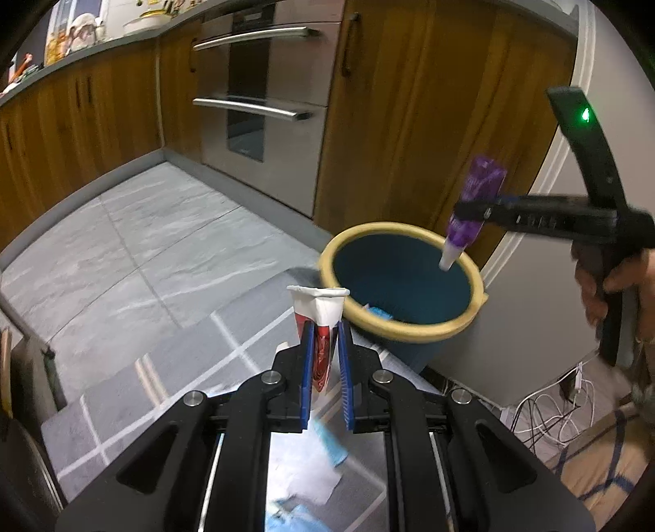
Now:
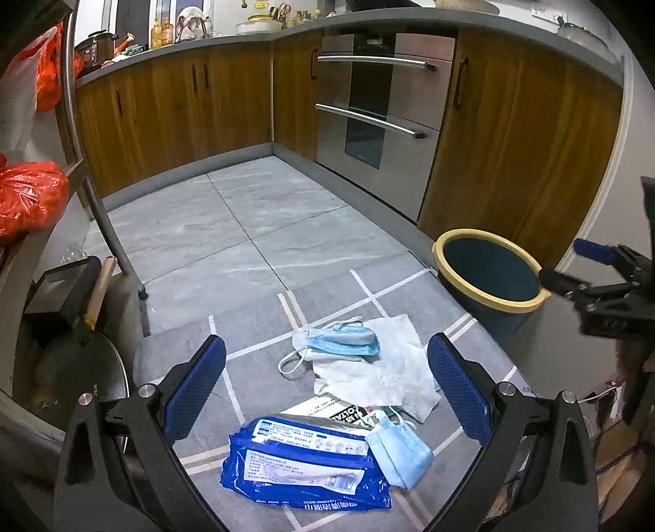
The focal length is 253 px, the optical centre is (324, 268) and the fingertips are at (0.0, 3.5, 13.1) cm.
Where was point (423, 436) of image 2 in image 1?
[327, 517]
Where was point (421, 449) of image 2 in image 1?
out of view
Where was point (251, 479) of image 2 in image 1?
out of view
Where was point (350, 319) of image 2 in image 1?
[214, 386]
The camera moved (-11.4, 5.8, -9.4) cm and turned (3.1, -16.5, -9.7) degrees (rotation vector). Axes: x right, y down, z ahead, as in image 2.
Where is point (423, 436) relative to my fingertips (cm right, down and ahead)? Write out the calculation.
In image 1: (327, 517)
Lens distortion: too large to triangulate
Depth: about 24.0 cm
Right of the camera: about 12.2 cm
Down from the camera: about 20.5 cm
Offset = (right, down, depth) - fingertips = (12.2, 20.5, 24.0) - (0.0, 3.5, 13.1) = (12.2, 17.0, 10.9) cm
Between the fingers? no
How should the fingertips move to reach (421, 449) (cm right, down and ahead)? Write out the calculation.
In image 1: out of view, so can't triangulate
Depth: about 19.6 cm
Right of the camera: about 10.1 cm
Down from the camera: about 18.6 cm
Offset = (right, down, depth) - fingertips = (10.1, 18.6, 19.6) - (0.0, 3.5, 13.1) = (10.1, 15.1, 6.5) cm
Between the fingers? no
